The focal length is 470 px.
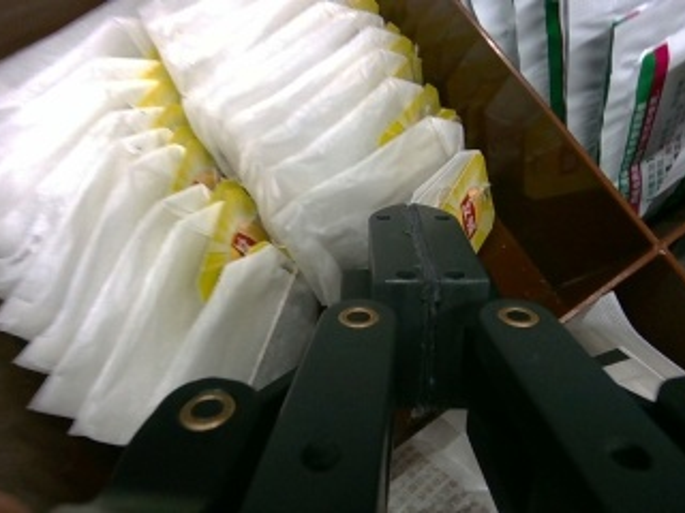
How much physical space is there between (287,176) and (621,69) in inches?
3.11

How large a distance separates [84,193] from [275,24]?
62mm

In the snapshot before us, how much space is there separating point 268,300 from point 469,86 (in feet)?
0.246

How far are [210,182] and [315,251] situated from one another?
0.034 m

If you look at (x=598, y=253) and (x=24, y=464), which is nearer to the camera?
(x=24, y=464)

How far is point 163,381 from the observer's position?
102mm

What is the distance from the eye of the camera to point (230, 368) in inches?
4.30

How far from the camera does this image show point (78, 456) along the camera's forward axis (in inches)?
3.89

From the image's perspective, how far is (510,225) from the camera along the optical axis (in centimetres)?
13.5

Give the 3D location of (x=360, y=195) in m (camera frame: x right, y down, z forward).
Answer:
(0.005, -0.015, 0.114)

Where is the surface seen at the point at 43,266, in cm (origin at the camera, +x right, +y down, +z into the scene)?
(-6.4, 0.2, 10.5)

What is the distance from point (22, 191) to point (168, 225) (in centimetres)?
3.2

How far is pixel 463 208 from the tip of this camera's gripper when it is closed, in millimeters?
21

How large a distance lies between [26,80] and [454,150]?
0.344ft

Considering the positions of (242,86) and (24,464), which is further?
(242,86)

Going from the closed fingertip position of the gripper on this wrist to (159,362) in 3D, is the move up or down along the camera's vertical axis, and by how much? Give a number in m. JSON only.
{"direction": "down", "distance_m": 0.021}

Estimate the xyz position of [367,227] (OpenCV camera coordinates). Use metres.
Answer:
(0.006, -0.007, 0.114)

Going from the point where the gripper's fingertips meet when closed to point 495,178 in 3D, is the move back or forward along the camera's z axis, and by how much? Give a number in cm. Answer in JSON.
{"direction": "forward", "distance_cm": 1.8}

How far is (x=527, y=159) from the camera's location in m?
0.113

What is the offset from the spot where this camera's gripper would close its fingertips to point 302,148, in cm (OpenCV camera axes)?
(-2.7, -2.8, 0.1)

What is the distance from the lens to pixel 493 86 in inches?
4.40

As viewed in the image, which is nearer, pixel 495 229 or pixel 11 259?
pixel 11 259

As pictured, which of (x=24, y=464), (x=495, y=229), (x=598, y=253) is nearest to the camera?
(x=24, y=464)

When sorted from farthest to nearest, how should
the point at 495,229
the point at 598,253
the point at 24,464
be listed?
the point at 495,229 > the point at 598,253 > the point at 24,464

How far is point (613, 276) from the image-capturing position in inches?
3.70

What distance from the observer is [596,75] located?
0.103 meters

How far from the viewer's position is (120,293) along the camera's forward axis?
0.105 meters
